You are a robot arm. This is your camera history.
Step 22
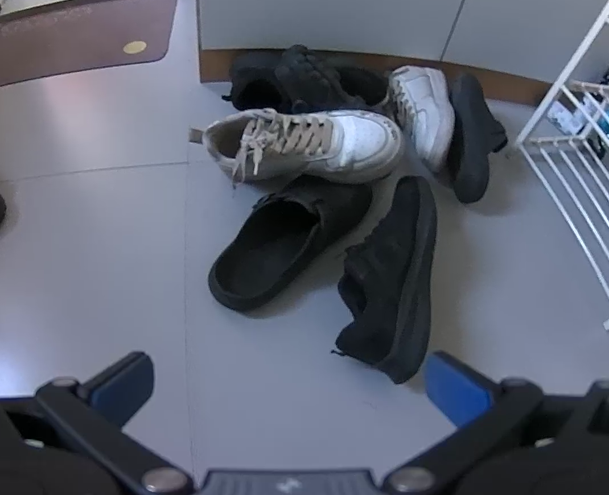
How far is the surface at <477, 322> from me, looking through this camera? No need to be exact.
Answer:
59 cm
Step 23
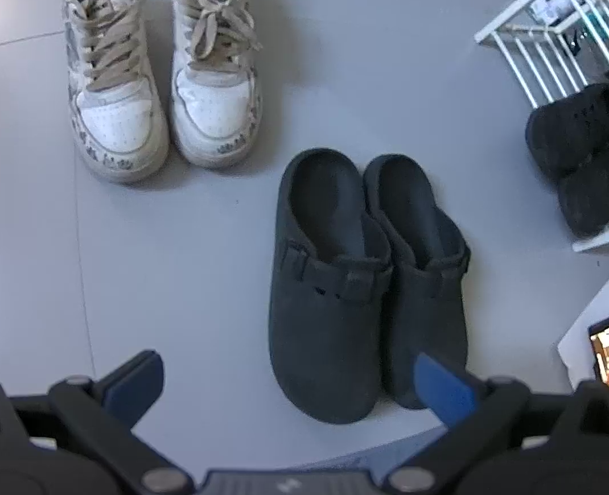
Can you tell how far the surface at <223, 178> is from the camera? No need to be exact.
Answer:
46 cm
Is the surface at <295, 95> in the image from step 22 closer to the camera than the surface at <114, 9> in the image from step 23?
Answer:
Nope
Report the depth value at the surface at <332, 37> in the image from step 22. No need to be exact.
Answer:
72 cm
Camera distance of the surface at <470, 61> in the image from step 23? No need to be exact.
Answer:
64 cm
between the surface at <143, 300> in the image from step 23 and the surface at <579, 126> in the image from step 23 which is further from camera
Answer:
The surface at <579, 126> in the image from step 23
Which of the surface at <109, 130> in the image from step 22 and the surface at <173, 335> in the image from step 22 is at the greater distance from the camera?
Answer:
The surface at <109, 130> in the image from step 22
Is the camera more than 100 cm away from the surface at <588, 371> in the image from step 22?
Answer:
Nope
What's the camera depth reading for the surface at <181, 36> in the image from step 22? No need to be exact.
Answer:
88 cm
